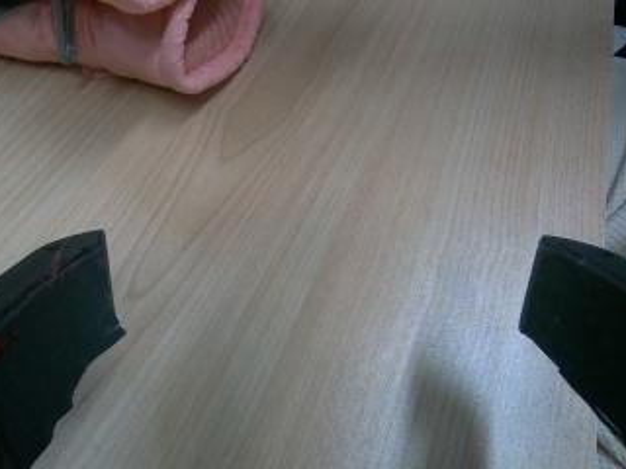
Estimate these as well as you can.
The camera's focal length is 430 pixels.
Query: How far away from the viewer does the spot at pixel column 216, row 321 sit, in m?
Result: 0.119 m
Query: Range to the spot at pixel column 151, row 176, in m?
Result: 0.146 m
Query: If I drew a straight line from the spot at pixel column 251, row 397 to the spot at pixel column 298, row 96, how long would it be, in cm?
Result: 11.8 cm
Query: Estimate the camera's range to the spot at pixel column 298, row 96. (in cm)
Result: 17.3 cm
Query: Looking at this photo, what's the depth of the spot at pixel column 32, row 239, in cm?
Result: 13.0 cm
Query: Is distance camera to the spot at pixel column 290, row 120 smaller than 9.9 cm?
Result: Nope
